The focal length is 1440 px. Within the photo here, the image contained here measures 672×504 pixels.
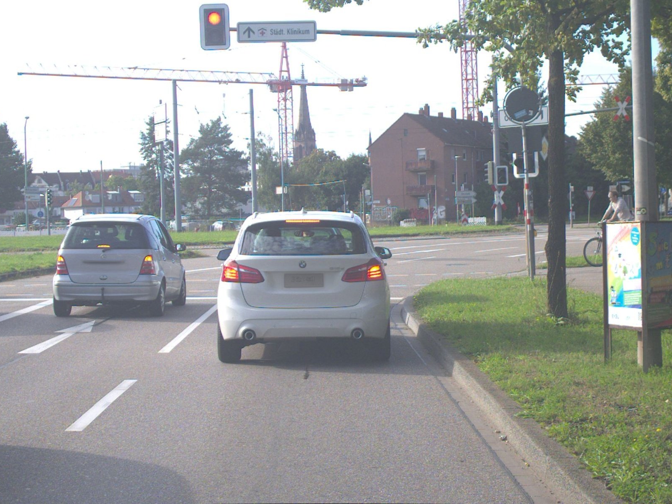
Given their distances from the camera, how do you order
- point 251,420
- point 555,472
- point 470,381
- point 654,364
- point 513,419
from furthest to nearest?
point 470,381
point 654,364
point 251,420
point 513,419
point 555,472

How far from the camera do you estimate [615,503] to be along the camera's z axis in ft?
23.2

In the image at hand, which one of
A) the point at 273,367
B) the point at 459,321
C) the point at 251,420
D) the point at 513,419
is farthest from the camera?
the point at 459,321

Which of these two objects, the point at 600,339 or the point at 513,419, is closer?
the point at 513,419

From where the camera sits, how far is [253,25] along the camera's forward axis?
104 ft

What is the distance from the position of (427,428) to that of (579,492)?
309 centimetres

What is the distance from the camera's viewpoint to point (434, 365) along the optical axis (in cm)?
1454

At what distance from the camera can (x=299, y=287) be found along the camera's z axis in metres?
14.3

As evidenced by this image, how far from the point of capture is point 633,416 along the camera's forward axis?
9560 mm

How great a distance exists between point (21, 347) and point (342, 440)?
26.2 ft

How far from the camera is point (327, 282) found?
14.4 metres

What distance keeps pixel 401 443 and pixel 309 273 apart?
4.63 m

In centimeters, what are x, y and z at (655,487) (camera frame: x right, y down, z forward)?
(160, 118, 724)

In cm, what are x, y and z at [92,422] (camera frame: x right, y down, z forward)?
(-180, 125, 1064)

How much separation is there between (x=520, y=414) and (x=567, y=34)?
7503 millimetres

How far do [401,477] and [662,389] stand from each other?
3.23 meters

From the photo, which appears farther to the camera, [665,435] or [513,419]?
[513,419]

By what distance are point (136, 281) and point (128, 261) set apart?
31 centimetres

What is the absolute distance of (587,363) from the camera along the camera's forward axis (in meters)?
12.7

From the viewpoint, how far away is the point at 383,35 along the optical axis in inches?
1258

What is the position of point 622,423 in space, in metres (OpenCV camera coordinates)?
(1.76, 1.05, 8.88)

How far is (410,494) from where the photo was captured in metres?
8.01
